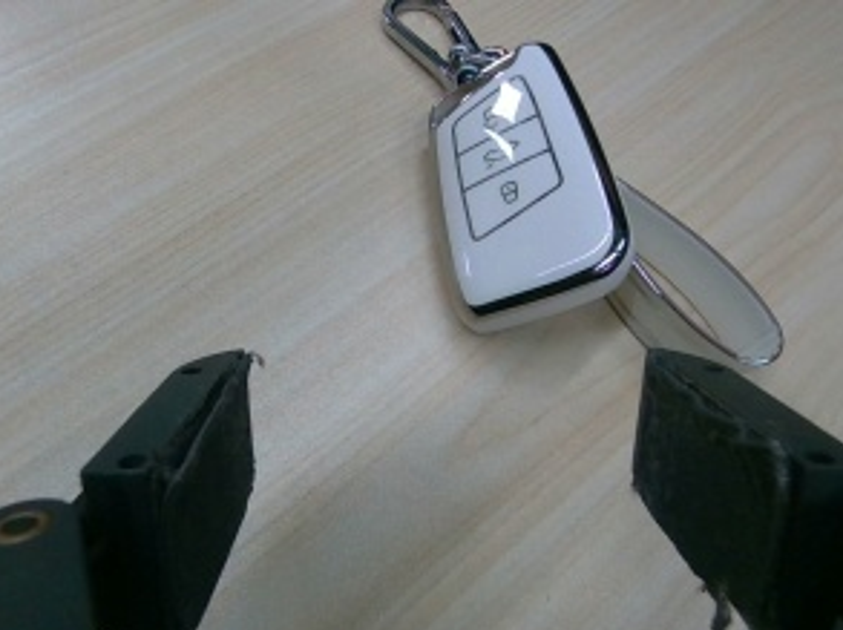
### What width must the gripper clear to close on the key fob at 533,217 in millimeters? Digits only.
37

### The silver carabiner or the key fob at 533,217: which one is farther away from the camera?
silver carabiner

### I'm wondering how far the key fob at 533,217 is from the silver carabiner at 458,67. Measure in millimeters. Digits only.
60

